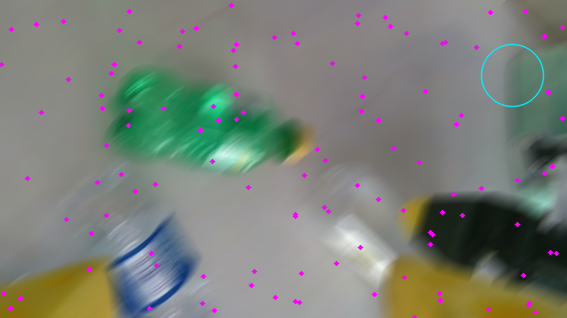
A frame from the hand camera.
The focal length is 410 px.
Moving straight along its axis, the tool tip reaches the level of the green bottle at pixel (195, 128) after 0.19 m.
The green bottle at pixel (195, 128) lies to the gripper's left.
